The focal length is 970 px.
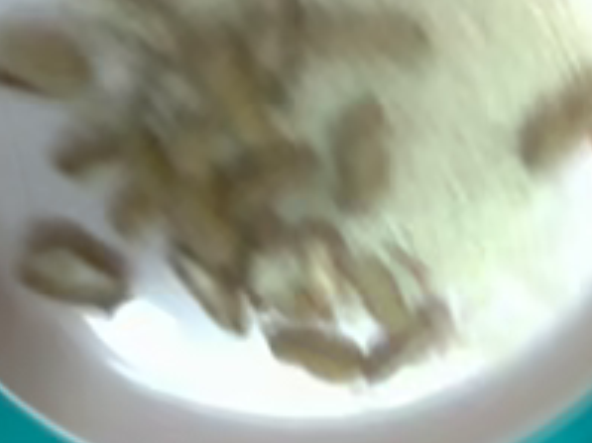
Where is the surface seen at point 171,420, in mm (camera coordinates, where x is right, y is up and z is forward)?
(-30, -50, 252)

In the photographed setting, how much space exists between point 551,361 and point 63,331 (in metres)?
0.12

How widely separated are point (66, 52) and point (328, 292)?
8.0 centimetres

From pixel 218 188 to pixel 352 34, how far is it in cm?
4.5

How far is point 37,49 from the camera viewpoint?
0.22 m

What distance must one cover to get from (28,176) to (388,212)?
80 millimetres

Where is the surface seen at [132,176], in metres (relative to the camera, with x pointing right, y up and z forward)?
(-0.035, 0.010, 0.227)

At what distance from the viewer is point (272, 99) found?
214mm

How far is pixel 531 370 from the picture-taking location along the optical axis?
0.25 metres

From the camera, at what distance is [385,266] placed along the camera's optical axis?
238 millimetres

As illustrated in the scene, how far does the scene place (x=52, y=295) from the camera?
0.791ft

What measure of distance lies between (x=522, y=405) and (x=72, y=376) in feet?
0.37

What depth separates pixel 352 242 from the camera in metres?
0.23

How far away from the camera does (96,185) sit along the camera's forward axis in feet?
0.76

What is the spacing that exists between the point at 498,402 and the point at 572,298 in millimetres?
35

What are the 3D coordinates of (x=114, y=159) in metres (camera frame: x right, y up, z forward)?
(-0.039, 0.014, 0.227)

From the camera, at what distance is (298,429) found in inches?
10.20

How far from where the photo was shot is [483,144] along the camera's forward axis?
0.742ft
